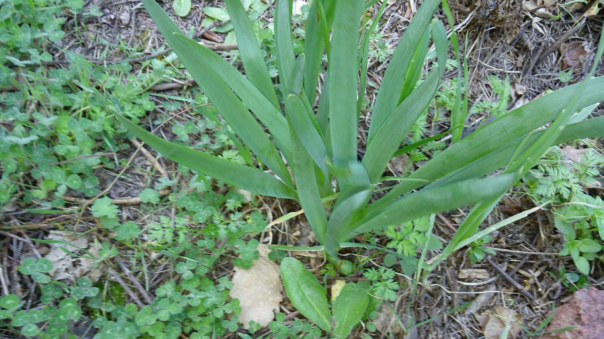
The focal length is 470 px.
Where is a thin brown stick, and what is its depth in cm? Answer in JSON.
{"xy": [511, 280], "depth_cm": 46.9}
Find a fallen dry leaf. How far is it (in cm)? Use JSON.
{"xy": [258, 290], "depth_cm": 45.0}
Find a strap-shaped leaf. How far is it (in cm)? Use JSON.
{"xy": [214, 165], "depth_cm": 37.7}
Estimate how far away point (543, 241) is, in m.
0.481
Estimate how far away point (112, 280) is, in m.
0.442
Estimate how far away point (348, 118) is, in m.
0.346
